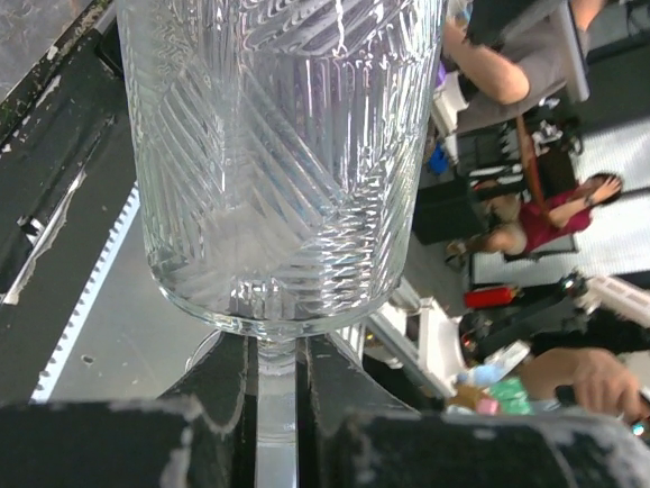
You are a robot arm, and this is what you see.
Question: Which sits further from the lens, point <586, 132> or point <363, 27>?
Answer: point <586, 132>

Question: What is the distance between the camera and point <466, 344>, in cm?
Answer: 94.4 centimeters

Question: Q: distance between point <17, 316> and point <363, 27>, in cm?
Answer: 37.4 centimeters

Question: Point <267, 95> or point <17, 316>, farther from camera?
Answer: point <17, 316>

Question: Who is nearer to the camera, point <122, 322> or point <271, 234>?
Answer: point <271, 234>

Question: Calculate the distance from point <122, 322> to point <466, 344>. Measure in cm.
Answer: 69.4 centimeters

